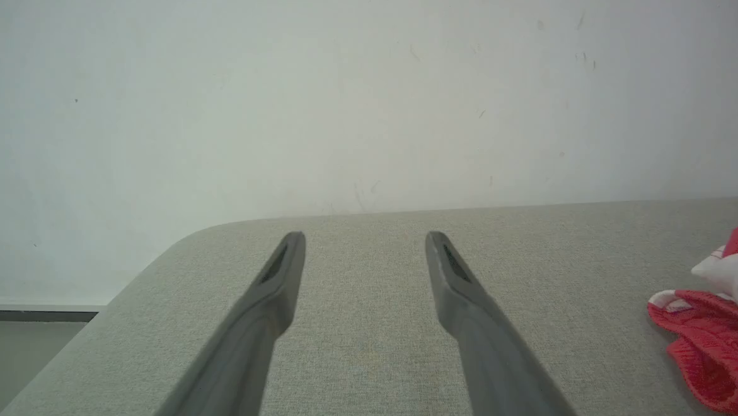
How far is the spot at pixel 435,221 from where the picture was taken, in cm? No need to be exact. 44cm.
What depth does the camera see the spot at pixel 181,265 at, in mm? 420mm.
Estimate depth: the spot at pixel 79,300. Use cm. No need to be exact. 85cm.
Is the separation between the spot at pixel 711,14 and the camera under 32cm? No.
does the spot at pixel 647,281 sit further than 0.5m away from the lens No.
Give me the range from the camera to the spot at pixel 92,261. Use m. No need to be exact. 0.78m.
